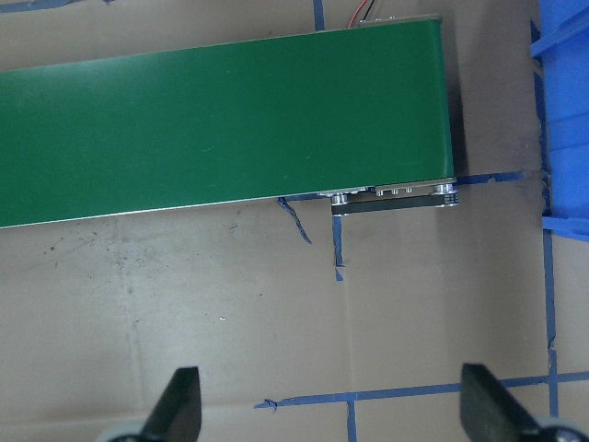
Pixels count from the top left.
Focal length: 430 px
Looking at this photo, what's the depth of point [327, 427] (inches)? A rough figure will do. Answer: Around 20 inches.
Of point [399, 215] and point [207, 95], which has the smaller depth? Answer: It looks like point [207, 95] is nearer.
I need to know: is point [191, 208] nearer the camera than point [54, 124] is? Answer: nope
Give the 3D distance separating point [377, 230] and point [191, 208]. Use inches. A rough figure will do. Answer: Straight line: 8 inches.
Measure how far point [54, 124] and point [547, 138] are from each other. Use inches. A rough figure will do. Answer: Looks like 20 inches.
